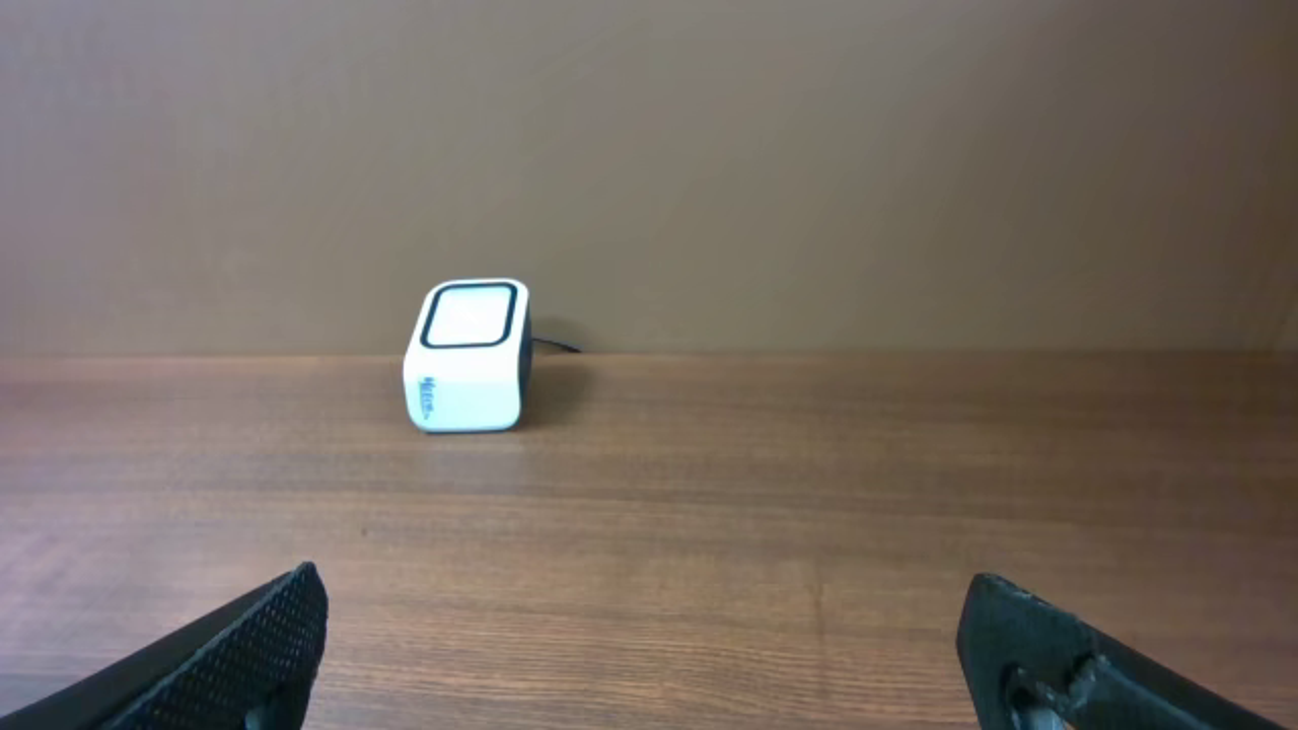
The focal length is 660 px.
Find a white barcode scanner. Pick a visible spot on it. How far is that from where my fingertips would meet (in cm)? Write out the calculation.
Where the fingertips would meet: pixel (641, 604), depth ≈ 9.5 cm
White barcode scanner: pixel (467, 368), depth ≈ 50.2 cm
Forward = object depth - fingertip depth = 50.2 - 9.5 = 40.7 cm
Right of the fingertips ≈ -13.3 cm
Down from the fingertips ≈ -3.1 cm
Straight-line distance = √(forward² + right² + down²) = √(40.7² + (-13.3)² + (-3.1)²) = 42.9 cm
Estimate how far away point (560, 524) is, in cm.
41.4
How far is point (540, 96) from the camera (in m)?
0.555
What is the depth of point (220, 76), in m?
0.569
